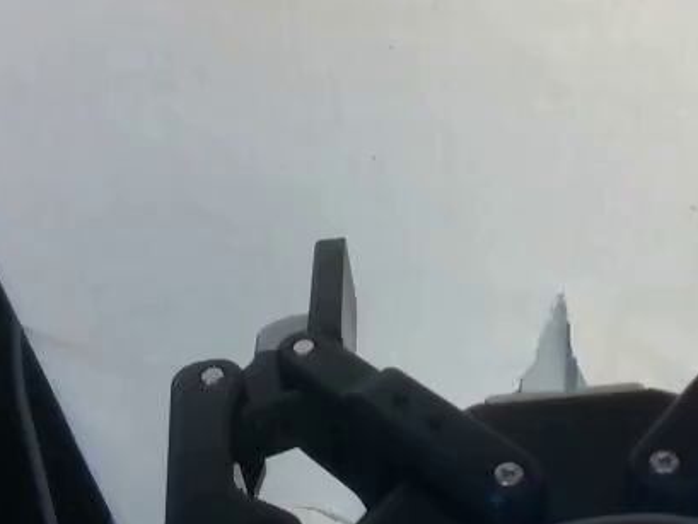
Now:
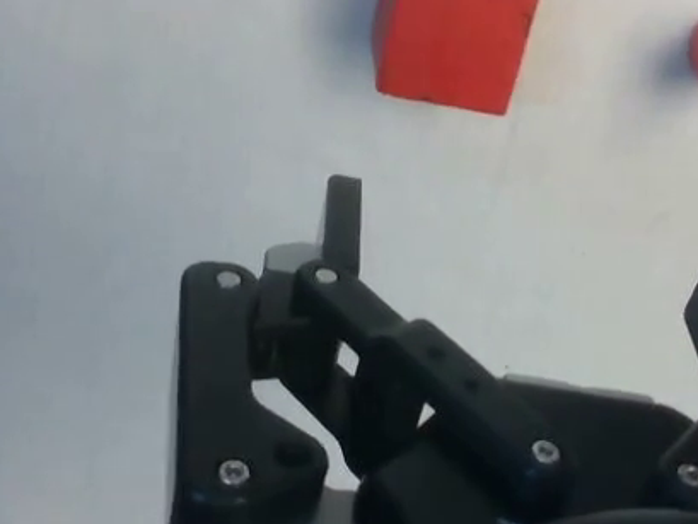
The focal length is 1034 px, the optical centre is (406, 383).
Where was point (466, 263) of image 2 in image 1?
[301, 75]
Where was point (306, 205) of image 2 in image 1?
[158, 57]
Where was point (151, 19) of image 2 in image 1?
out of view
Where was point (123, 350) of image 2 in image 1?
[81, 204]
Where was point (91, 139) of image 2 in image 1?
out of view
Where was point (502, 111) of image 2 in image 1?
out of view
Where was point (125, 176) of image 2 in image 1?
[22, 66]
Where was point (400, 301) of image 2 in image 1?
[264, 119]
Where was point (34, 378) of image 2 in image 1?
[30, 239]
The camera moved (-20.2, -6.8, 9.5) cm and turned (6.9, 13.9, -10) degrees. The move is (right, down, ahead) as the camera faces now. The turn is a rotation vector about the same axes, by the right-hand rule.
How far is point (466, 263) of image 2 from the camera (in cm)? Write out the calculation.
Same point in image 1: (301, 75)
Lens distortion: small
Corrected for the turn = (301, 75) rotated by (-6.9, -13.9, 10) degrees = (91, 159)
Parallax in x = 91 - 466 = -375 px
Pixels from centre = 91 - 406 = -315 px
Depth = (focal length × move right - pixels from centre × move ahead) / parallax = (1034 × (-20.2) - (-315) × 9.5) / (-375) = (-20886.8 - (-2992.5)) / (-375) = -17894.3 / (-375) = 47.7 cm
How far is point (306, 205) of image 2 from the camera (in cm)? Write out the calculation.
Same point in image 1: (158, 57)
Lens distortion: small
Corrected for the turn = (158, 57) rotated by (-6.9, -13.9, 10) degrees = (-59, 106)
Parallax in x = -59 - 306 = -365 px
Pixels from centre = -59 - 406 = -465 px
Depth = (focal length × move right - pixels from centre × move ahead) / parallax = (1034 × (-20.2) - (-465) × 9.5) / (-365) = (-20886.8 - (-4417.5)) / (-365) = -16469.3 / (-365) = 45.1 cm
